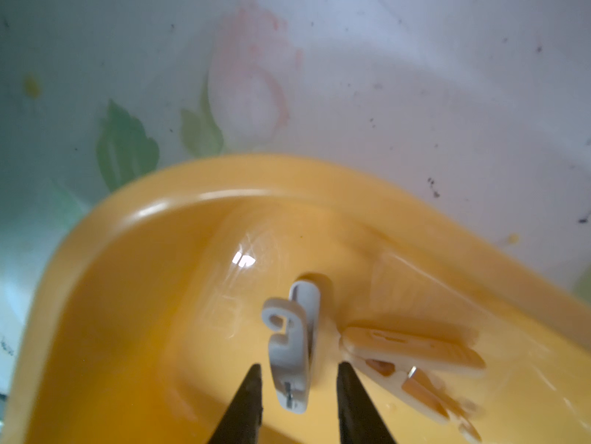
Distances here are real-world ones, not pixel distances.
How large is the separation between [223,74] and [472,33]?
0.290 ft

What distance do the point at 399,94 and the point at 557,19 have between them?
52 millimetres

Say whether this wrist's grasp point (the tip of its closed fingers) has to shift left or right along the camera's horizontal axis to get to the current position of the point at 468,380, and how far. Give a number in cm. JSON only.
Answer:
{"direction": "right", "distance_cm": 8.0}

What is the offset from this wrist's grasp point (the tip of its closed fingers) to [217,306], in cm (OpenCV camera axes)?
(-3.9, -1.7, 2.3)

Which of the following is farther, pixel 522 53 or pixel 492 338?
pixel 492 338

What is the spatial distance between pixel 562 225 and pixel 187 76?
0.516ft

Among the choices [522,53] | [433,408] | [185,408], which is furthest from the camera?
[185,408]

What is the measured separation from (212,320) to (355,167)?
9.2 cm

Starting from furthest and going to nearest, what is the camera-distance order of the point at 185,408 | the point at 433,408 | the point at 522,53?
the point at 185,408, the point at 433,408, the point at 522,53

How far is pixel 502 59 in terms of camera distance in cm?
8.7

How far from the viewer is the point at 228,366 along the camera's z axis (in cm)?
12.5

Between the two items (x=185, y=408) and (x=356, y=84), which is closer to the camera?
(x=356, y=84)

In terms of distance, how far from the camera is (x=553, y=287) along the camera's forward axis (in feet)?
0.338

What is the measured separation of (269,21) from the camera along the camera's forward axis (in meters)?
0.091

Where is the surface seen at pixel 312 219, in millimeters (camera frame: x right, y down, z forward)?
(7, -1, 101)

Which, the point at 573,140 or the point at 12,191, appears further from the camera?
the point at 12,191

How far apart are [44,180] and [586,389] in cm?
25.9

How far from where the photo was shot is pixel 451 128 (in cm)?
9.3

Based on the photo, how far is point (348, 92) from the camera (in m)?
0.094

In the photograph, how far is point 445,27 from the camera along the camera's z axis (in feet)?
0.283

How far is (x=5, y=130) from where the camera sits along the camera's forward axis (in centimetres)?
10.8

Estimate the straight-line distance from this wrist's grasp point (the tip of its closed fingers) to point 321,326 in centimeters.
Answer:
2.5

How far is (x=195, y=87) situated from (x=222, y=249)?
0.198 ft

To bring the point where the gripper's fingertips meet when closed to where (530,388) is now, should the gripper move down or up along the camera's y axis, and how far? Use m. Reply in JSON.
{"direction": "down", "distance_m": 0.019}

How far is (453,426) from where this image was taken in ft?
0.400

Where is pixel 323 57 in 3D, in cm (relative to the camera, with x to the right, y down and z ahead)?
(1.0, -5.5, 9.2)

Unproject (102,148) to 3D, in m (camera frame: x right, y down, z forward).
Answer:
(-0.081, -0.028, 0.107)
